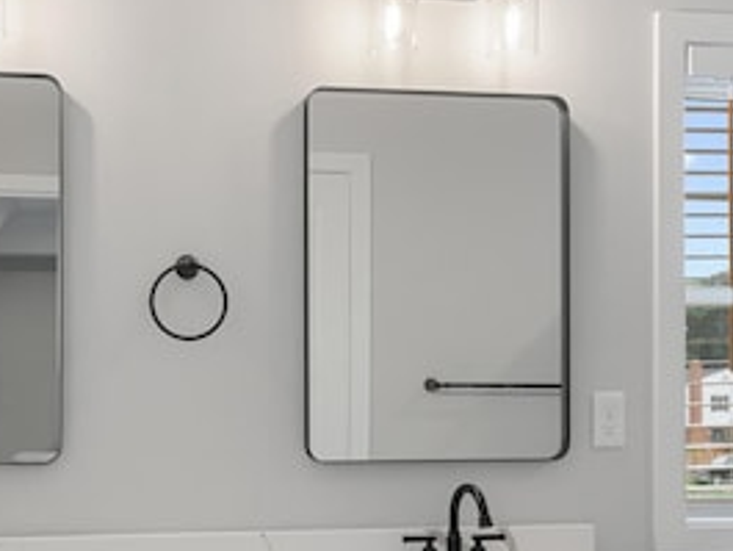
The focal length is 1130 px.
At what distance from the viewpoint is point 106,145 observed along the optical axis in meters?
2.35

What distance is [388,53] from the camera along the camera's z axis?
2.55m

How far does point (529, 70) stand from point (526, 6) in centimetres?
14

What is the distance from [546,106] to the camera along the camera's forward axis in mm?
2638

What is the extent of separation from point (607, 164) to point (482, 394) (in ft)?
1.99

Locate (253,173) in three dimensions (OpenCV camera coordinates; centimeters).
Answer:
(-25, -22, 244)

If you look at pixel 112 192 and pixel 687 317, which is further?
pixel 687 317

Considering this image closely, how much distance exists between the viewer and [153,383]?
91.6 inches

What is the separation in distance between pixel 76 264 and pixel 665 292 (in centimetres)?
133

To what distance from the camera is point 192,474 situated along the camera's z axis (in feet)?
7.66

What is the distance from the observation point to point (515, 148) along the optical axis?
8.54 ft

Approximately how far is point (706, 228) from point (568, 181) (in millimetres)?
378

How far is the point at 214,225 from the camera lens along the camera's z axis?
7.87ft

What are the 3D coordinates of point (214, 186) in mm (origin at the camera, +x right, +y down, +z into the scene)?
(-326, -188, 2407)

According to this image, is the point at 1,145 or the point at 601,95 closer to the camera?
the point at 1,145

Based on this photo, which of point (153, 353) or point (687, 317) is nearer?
point (153, 353)

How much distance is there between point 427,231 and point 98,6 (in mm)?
851

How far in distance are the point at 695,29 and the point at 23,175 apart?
5.14 ft

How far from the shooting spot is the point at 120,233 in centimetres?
233

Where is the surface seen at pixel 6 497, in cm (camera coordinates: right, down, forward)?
(-74, 45, 221)

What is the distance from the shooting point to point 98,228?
2320 millimetres
